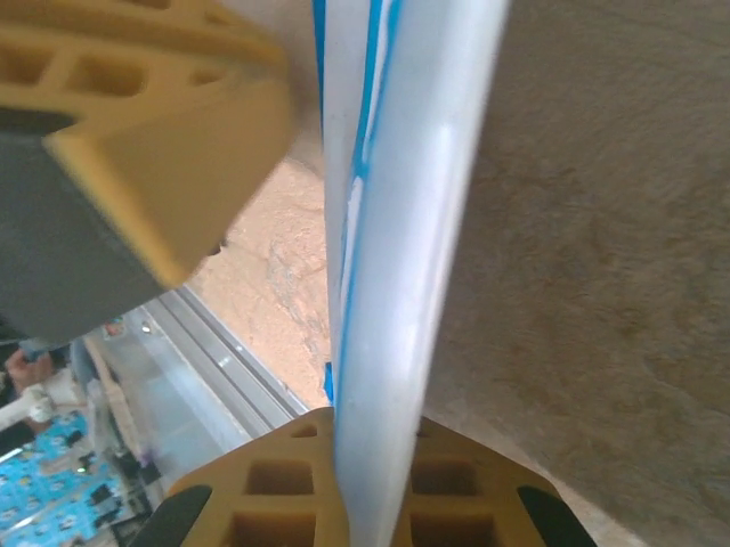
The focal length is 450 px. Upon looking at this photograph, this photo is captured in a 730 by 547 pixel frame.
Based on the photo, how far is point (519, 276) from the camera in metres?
0.079

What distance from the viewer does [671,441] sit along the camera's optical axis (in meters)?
0.069

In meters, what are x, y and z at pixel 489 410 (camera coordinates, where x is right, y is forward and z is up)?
(0.028, 0.097, -0.030)

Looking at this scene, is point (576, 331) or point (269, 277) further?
point (269, 277)

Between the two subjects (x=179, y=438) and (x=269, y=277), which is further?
(x=179, y=438)

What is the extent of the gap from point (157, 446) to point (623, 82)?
67.8cm

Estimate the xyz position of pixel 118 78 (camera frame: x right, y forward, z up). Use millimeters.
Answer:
(-39, 71, 31)

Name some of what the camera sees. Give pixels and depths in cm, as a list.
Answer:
- packet (394,228): 4.9 cm

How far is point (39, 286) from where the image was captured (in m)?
0.077

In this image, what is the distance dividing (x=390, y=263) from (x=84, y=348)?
783 millimetres

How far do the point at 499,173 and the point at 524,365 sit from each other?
0.121ft

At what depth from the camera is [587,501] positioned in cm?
8.6

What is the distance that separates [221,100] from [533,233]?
5.4 centimetres

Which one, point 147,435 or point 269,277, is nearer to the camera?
point 269,277

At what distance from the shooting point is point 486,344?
0.090 meters

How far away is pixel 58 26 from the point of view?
75 millimetres

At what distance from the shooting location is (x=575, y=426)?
8.1cm

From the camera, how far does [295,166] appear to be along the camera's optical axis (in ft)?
0.383
